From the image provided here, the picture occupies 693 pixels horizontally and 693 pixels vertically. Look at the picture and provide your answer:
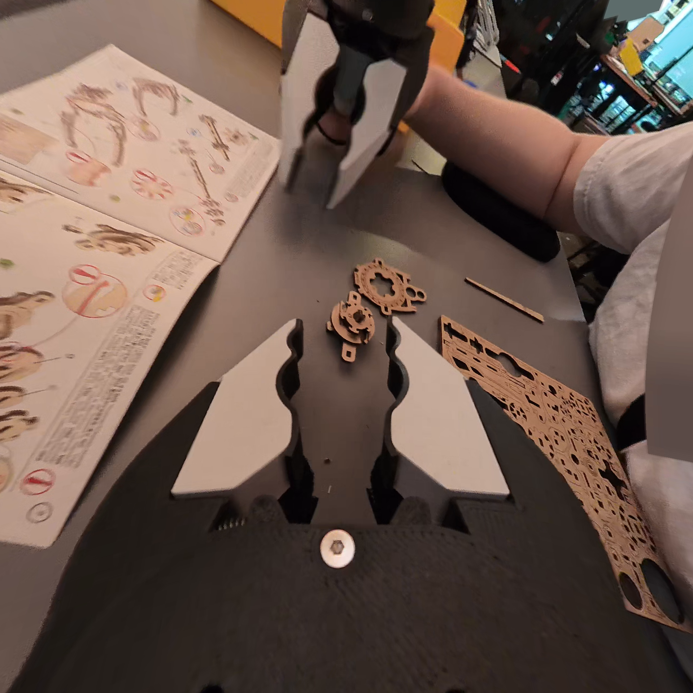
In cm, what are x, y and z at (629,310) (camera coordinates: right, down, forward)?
(26.8, -3.4, 27.5)

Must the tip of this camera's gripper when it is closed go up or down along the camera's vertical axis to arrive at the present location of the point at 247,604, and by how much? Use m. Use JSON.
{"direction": "down", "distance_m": 0.053}

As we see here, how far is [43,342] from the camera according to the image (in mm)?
118

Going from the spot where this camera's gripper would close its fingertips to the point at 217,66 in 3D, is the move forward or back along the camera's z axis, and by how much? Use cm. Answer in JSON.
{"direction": "forward", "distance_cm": 11.8}

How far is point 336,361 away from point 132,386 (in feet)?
0.346

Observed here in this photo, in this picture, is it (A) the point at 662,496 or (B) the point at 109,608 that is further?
(A) the point at 662,496

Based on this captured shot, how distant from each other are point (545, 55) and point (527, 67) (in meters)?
0.243

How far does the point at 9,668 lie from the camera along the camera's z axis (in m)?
0.090

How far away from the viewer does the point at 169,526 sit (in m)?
0.057

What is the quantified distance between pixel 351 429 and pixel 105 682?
0.137m

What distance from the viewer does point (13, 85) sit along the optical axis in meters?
0.176

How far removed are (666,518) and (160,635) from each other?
30.5 centimetres

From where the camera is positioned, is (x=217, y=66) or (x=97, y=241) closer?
(x=97, y=241)

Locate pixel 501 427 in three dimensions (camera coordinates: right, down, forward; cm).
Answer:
(4.1, 2.1, 7.7)

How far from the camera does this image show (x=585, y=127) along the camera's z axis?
124.45 inches

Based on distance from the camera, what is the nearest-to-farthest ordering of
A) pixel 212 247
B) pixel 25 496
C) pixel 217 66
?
pixel 25 496
pixel 212 247
pixel 217 66

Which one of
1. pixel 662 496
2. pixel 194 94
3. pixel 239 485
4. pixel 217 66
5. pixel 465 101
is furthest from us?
pixel 465 101

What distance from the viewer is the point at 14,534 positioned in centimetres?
10.1

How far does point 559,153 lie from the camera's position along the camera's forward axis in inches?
12.53

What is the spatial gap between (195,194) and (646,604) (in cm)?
36.9

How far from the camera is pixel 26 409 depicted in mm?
111

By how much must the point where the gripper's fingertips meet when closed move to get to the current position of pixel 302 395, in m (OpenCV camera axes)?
(-0.025, 0.042, 0.014)

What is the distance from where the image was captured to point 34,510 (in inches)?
4.11

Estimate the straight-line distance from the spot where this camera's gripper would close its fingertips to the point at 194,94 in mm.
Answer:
245

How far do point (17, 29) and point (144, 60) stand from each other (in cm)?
7.1

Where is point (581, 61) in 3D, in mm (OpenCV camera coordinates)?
(2422, -2939, 2995)
